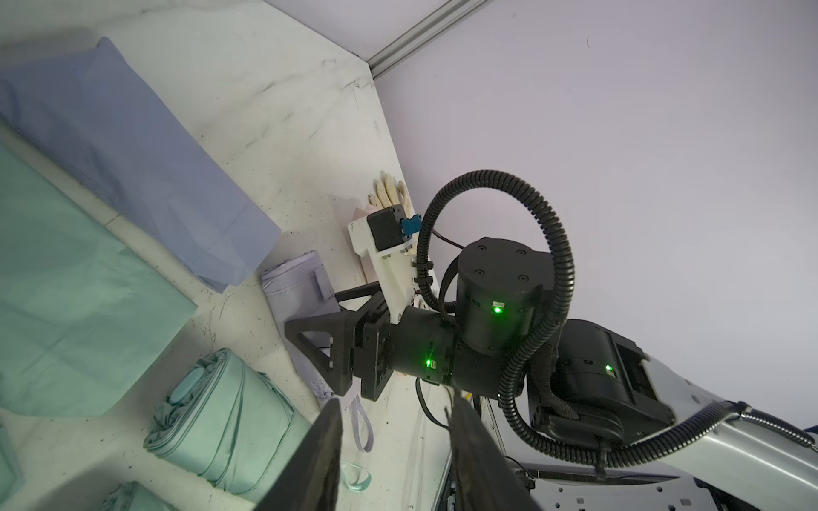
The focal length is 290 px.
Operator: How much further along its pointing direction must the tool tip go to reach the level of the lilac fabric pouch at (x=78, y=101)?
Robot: The lilac fabric pouch at (x=78, y=101) is 0.137 metres ahead.
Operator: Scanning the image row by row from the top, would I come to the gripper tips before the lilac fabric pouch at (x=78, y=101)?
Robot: No.
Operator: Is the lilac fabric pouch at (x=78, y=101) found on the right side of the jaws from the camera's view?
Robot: No
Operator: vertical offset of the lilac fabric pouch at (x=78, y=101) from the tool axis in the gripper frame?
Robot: The up/down offset of the lilac fabric pouch at (x=78, y=101) from the tool axis, in gripper coordinates, is 0.086 metres up.
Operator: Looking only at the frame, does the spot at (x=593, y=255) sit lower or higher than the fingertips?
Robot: The spot at (x=593, y=255) is higher in the frame.
